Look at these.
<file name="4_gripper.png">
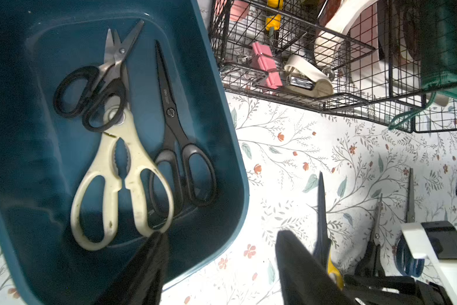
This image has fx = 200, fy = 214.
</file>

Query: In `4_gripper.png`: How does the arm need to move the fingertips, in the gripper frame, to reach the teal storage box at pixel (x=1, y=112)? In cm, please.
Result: 15.4 centimetres to the left; 3.6 centimetres up; 6.6 centimetres forward.
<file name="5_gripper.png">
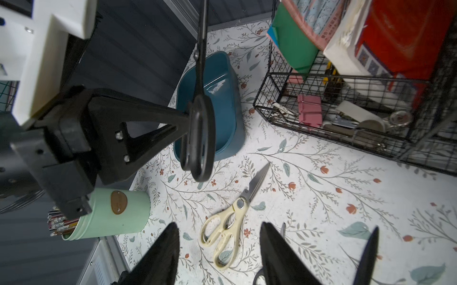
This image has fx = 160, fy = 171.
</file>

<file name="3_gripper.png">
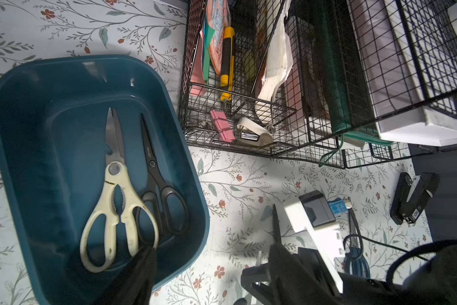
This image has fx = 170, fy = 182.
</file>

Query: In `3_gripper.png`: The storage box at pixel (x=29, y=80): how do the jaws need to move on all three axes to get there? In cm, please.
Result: 19.5 centimetres to the left; 7.0 centimetres up; 13.9 centimetres forward.
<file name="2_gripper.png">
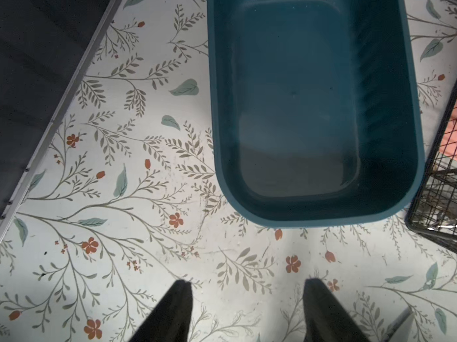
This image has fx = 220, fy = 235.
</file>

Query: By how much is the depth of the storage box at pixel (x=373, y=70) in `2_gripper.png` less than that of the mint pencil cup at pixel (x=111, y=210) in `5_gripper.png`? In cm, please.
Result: 15.1 centimetres.
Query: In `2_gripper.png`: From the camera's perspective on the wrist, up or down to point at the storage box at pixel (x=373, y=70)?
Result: Up.
